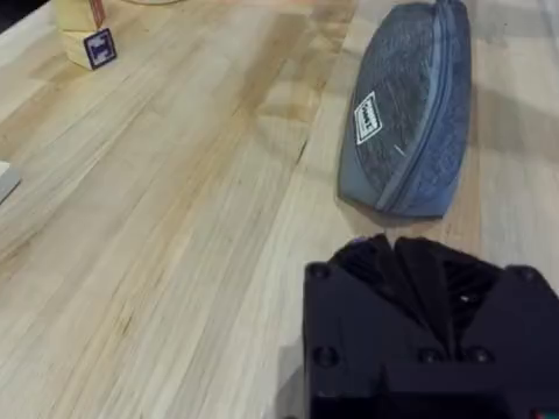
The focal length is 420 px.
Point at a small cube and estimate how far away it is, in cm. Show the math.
Pixel: (90, 45)
Endpoints: (67, 51), (114, 47)
Size in the image = sqrt((114 - 67)**2 + (51 - 47)**2) = 47 px
True size ~ 4.0 cm
Depth = focal length * true size / size in the image = 420 * 4.0 / 47 = 35.7 cm
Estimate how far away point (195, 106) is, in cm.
35.4
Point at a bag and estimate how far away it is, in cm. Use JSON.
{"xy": [408, 114], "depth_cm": 25.4}
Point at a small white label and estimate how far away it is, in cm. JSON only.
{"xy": [369, 123], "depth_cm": 28.1}
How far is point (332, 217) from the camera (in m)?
0.287
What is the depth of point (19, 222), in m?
0.267
